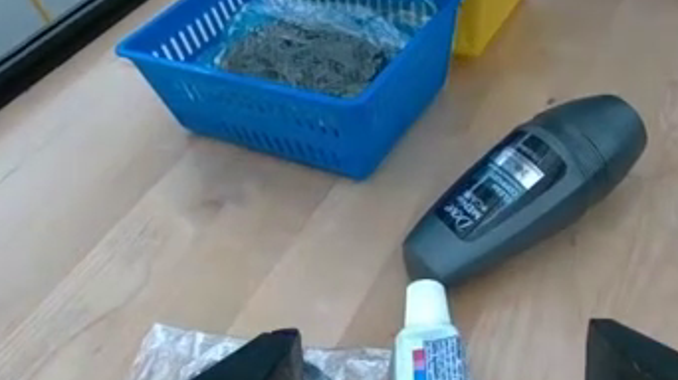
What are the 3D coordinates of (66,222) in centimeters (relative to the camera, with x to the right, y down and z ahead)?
(-14.3, 1.8, 34.7)

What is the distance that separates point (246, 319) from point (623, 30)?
11.06 inches

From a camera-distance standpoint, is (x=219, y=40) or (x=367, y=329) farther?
(x=219, y=40)

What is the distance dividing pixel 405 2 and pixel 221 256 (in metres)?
0.17

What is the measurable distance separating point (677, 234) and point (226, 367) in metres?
0.24

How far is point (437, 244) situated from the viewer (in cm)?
25.8

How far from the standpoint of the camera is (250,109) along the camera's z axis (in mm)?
321

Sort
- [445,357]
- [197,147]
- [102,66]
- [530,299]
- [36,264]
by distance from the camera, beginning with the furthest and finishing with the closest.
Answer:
[102,66]
[197,147]
[36,264]
[530,299]
[445,357]

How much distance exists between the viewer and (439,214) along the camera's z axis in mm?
265

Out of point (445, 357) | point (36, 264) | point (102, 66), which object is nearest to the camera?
point (445, 357)

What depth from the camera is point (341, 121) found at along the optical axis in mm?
288

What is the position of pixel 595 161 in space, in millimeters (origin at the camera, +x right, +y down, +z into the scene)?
(103, -11, 252)

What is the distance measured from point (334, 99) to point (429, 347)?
0.371 feet

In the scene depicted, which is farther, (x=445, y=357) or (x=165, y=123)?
(x=165, y=123)

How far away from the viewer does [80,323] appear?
0.29 meters

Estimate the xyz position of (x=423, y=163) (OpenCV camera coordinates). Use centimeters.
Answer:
(4.3, -1.3, 32.7)

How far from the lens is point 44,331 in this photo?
0.29 metres

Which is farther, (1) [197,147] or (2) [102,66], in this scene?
(2) [102,66]

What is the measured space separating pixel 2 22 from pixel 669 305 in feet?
9.77

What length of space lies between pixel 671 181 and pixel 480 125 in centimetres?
9.9

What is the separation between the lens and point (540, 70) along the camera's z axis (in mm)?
366

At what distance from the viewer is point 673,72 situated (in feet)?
1.13

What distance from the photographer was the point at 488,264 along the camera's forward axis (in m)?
0.25
